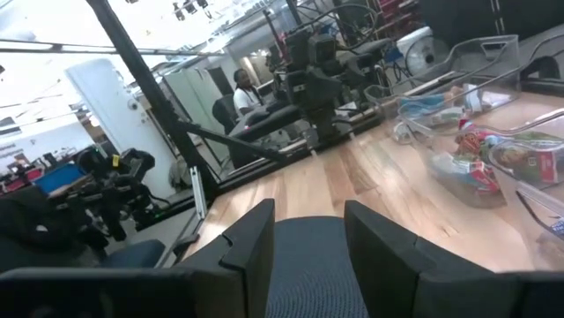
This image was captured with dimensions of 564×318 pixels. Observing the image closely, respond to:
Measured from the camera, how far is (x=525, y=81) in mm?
539

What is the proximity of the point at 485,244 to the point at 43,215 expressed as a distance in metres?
1.988

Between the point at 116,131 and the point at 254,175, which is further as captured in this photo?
the point at 116,131

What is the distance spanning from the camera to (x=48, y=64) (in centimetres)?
333.7

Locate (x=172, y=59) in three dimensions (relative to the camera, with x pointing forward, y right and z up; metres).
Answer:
(3.926, -1.522, 1.393)

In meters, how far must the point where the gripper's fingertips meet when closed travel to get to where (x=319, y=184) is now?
0.484

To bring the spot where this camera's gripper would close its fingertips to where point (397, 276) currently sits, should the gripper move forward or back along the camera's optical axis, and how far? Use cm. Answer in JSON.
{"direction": "back", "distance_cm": 4.3}

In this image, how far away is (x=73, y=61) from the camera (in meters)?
3.530

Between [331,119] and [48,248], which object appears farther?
[48,248]

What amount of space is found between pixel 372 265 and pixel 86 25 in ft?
14.396

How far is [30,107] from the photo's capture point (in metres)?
3.311

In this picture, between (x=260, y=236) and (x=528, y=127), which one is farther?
(x=528, y=127)

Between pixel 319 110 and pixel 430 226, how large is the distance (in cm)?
44.7

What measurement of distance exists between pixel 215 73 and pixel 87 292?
13.529 feet

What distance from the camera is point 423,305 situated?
57 millimetres

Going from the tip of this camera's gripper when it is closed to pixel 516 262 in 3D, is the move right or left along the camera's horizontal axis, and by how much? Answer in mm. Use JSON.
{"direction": "right", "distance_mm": 201}

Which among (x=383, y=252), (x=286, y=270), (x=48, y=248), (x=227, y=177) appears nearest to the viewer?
(x=383, y=252)

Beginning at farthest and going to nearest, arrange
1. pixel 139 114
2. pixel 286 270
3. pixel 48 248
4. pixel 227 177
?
1. pixel 139 114
2. pixel 48 248
3. pixel 227 177
4. pixel 286 270

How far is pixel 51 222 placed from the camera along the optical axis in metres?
1.575

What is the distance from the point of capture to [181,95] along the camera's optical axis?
373.7cm

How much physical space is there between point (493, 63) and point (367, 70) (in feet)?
1.067

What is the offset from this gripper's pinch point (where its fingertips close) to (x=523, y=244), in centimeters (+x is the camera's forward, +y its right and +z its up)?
(15.9, 21.7, -6.0)

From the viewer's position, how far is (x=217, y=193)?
82.5 cm

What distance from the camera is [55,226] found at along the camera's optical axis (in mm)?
1582

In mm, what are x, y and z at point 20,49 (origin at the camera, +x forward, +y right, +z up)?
(3013, -2781, 1176)

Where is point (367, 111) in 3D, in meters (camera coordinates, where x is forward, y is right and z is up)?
(0.772, 0.230, 0.132)

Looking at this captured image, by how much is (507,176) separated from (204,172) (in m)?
0.677
